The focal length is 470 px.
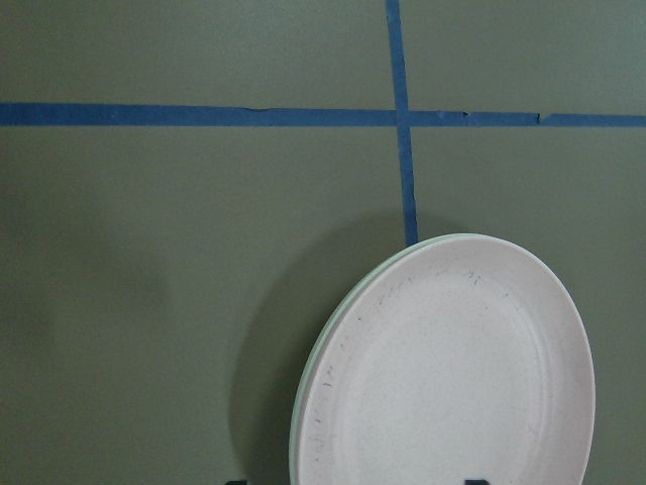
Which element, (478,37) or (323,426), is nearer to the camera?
(323,426)

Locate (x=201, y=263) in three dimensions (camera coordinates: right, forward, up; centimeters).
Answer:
(-6.3, 24.0, -0.9)

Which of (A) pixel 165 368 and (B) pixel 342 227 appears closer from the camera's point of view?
(A) pixel 165 368

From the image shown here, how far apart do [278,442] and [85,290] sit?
0.130 metres

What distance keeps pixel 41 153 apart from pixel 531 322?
30.2cm

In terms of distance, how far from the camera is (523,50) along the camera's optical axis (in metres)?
0.338

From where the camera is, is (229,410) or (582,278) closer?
(229,410)

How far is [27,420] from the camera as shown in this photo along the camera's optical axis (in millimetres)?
208

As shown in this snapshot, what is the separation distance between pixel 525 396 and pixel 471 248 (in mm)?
121

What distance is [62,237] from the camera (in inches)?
8.37

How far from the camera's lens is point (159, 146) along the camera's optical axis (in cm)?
23.0

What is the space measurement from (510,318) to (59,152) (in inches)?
10.97

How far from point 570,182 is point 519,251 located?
0.114m

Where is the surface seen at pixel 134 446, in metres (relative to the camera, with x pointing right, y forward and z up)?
(-0.092, 0.228, -0.098)

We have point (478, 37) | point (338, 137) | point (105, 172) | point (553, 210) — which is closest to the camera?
point (105, 172)

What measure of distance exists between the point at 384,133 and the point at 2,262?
210 millimetres

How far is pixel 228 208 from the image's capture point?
24.6cm

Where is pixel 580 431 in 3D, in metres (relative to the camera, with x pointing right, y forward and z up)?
(0.178, 0.324, -0.129)

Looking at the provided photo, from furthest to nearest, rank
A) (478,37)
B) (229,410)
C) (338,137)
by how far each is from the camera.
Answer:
(478,37) > (338,137) > (229,410)

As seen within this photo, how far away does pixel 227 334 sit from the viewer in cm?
24.7

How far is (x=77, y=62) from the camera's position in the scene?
0.214 metres

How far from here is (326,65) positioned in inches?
10.61

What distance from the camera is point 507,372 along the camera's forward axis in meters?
0.315
